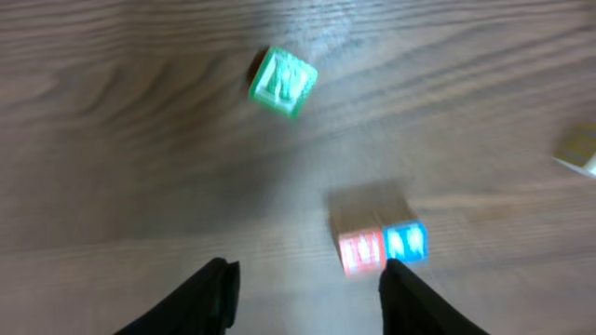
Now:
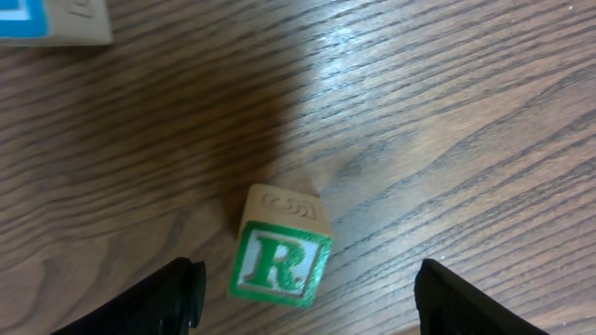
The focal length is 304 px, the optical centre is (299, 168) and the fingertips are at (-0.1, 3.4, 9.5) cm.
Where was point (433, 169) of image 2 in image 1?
[385, 67]
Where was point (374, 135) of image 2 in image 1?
[354, 33]
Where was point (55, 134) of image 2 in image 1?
out of view
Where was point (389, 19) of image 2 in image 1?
out of view
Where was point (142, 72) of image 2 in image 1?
out of view
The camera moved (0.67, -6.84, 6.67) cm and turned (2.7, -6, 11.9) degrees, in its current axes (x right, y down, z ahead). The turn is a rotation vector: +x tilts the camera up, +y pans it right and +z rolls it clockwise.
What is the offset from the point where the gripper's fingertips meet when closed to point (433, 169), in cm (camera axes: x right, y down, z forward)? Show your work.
In image 1: (385, 67)
Lens distortion: small
Corrected for the turn = (385, 67) rotated by (-2.7, 6, -11.9) degrees = (397, 61)
Parallax in y = 61 - 169 = -108 px
Pixels from centre = 61 - 168 = -107 px
Depth = (focal length × move down - pixels from centre × move ahead) / parallax = (304 × (-6.84) - (-107) × 6.67) / (-108) = (-2079.36 - (-713.69)) / (-108) = -1365.67 / (-108) = 12.6 cm
Right of the camera = (x - centre x) × depth / focal length = (433 - 299) × 12.6 / 304 = 5.6 cm
Down from the camera = (y - centre y) × depth / focal length = (169 - 168) × 12.6 / 304 = 0.0 cm
Offset = (right, down, depth) - fingertips = (5.6, 0.0, 12.6) - (-0.1, 3.4, 9.5) = (5.7, -3.4, 3.1) cm
Between the fingers? no
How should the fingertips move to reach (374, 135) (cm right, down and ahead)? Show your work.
In image 1: (354, 33)
Lens distortion: small
Corrected for the turn = (354, 33) rotated by (-2.7, 6, -11.9) degrees = (358, 36)
Parallax in y = 36 - 135 = -99 px
Pixels from centre = 36 - 168 = -132 px
Depth = (focal length × move down - pixels from centre × move ahead) / parallax = (304 × (-6.84) - (-132) × 6.67) / (-99) = (-2079.36 - (-880.44)) / (-99) = -1198.92 / (-99) = 12.1 cm
Right of the camera = (x - centre x) × depth / focal length = (374 - 299) × 12.1 / 304 = 3.0 cm
Down from the camera = (y - centre y) × depth / focal length = (135 - 168) × 12.1 / 304 = -1.3 cm
Offset = (right, down, depth) - fingertips = (3.0, -1.3, 12.1) - (-0.1, 3.4, 9.5) = (3.1, -4.7, 2.6) cm
Between the fingers? no
